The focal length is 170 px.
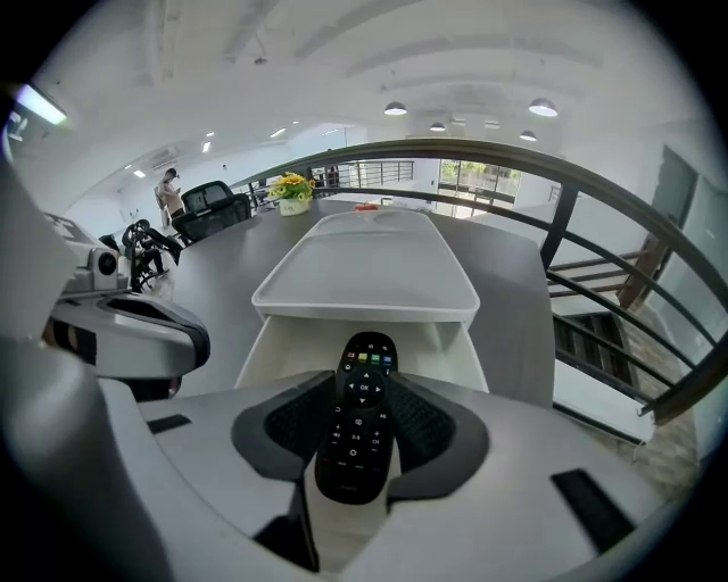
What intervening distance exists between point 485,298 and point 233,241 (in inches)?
30.56

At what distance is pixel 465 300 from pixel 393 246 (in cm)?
11.1

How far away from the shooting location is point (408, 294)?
0.466 feet

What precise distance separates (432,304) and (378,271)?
0.064 meters

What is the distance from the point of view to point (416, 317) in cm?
12.5

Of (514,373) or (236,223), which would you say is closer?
(514,373)

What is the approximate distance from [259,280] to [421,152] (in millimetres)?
747

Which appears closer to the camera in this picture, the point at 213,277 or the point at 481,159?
the point at 213,277

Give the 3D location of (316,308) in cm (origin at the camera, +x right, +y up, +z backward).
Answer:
(-3.5, -1.5, -13.3)

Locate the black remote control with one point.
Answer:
[361, 415]

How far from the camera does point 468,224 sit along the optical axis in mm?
492

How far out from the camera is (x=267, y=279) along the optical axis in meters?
0.168

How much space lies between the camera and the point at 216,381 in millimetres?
163

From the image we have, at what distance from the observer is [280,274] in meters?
0.180

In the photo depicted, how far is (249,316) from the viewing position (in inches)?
9.82

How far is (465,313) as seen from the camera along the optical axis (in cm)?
12.1

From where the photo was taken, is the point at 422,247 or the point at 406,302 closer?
the point at 406,302

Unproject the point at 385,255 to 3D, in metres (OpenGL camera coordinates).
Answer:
(0.027, 0.039, -0.193)
